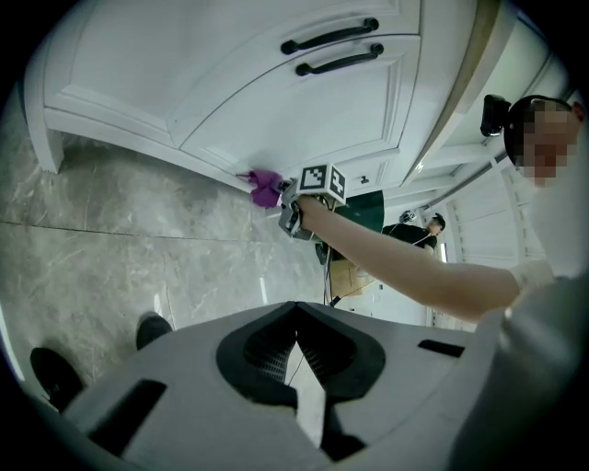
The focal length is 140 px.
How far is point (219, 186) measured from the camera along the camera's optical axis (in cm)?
54.2

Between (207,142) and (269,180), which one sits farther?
(269,180)

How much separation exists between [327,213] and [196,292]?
1.513 ft

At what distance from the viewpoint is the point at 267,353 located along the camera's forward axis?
0.069 meters

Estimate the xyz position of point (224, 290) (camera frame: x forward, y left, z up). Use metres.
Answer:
(0.477, 0.269, -0.216)

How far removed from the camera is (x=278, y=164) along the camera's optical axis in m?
0.347

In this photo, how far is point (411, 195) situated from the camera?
2.495m

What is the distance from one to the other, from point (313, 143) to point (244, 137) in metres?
0.151

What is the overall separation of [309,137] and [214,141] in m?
0.196

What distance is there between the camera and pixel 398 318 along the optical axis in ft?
10.911

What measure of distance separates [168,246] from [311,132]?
1.596 feet

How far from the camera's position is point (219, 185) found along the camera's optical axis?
54.2 centimetres

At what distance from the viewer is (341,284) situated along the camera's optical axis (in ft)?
6.212

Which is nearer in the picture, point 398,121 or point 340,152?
point 398,121

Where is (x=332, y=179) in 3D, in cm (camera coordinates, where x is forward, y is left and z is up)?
(23.5, -6.8, 9.7)

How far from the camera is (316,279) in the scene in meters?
1.404

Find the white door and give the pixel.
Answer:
(277, 101)

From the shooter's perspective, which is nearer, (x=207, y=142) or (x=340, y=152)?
(x=207, y=142)
